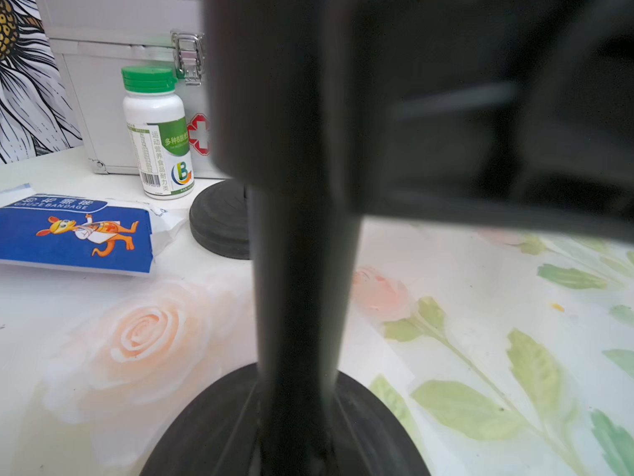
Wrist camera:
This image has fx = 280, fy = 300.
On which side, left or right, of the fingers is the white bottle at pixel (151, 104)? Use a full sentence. Compared with the jaws, the white bottle at pixel (151, 104) is off to the left.
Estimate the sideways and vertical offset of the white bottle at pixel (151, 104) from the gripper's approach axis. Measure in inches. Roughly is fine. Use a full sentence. The alignment correction needed for the white bottle at pixel (151, 104) in the gripper's frame is 5 in to the left and 3 in up.
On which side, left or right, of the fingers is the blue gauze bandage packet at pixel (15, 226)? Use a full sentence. Compared with the jaws, the blue gauze bandage packet at pixel (15, 226) is off to the left.
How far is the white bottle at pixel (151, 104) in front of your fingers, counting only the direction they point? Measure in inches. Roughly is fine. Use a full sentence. The approach-axis offset between the TCP and the white bottle at pixel (151, 104) is 8 in.
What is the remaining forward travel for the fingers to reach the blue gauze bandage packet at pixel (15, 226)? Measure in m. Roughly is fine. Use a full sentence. The axial distance from the jaws to the blue gauze bandage packet at pixel (15, 226) is 0.10 m.
